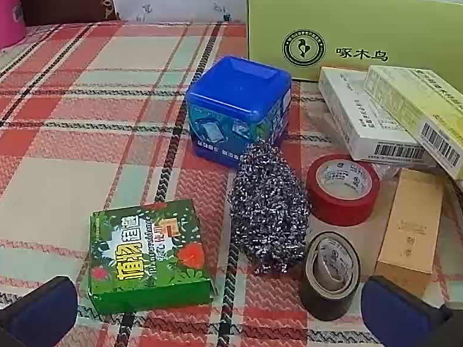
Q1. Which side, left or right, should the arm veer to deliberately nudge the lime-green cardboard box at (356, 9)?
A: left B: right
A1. B

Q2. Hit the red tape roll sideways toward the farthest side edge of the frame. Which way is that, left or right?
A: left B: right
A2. A

